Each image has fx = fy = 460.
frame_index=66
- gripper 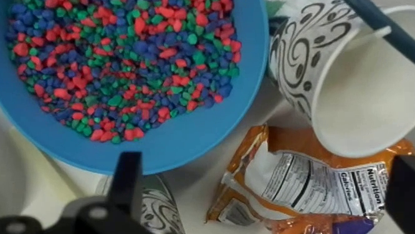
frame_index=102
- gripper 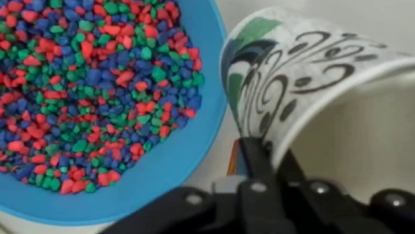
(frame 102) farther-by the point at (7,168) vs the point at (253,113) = 3 inches
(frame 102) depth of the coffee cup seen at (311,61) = 6 inches
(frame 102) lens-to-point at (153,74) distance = 11 inches
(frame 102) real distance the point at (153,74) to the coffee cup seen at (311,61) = 6 inches
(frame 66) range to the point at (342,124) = 11 inches
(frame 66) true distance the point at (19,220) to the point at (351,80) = 9 inches
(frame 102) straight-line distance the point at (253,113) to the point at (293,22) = 2 inches
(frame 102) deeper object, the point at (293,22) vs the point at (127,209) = the point at (127,209)
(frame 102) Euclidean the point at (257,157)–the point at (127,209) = 6 inches
